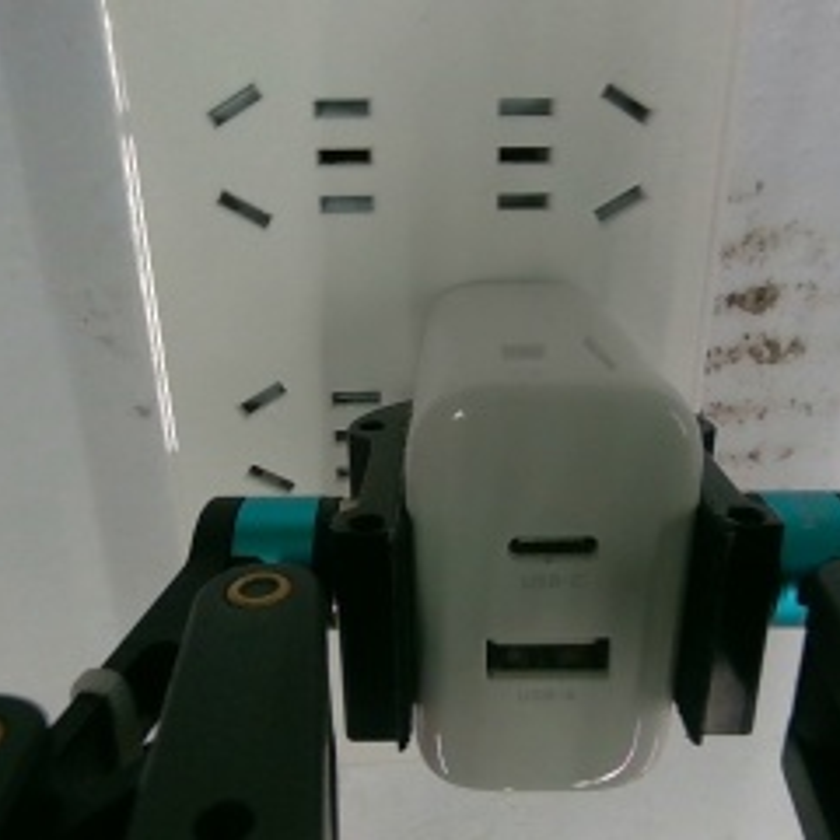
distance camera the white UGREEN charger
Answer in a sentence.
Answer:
In camera coordinates, the white UGREEN charger has a depth of 76 millimeters.
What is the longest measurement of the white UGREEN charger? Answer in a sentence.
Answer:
Lengthwise, the white UGREEN charger comes in at around 67 millimeters.
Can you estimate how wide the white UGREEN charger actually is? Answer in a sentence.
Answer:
A grasp on the white UGREEN charger requires a jaw opening of about 29 millimeters.
